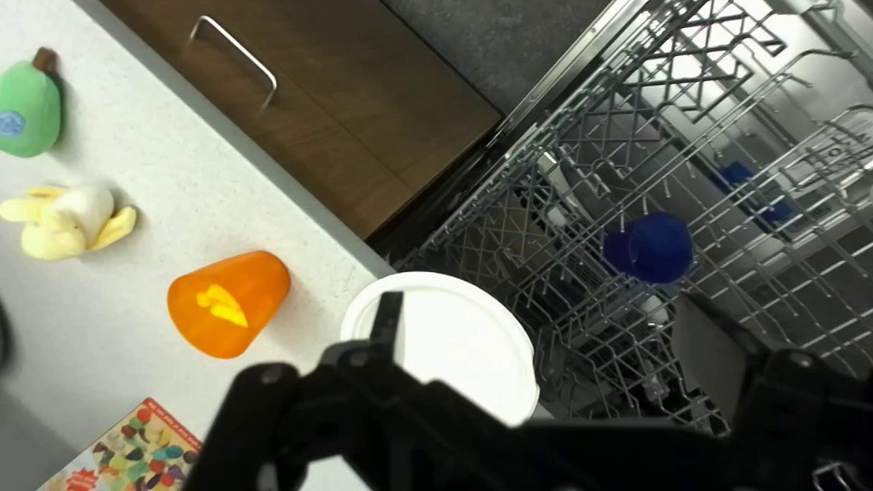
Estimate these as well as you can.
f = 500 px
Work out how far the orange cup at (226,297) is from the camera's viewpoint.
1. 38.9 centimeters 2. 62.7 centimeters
1.
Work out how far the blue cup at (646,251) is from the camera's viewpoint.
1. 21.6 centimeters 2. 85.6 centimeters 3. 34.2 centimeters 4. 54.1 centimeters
4.
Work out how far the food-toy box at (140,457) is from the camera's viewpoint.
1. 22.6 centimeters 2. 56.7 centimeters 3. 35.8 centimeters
2.
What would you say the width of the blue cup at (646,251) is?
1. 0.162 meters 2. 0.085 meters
2.
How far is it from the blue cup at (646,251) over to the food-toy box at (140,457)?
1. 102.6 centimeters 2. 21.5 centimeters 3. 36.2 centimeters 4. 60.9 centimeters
4.
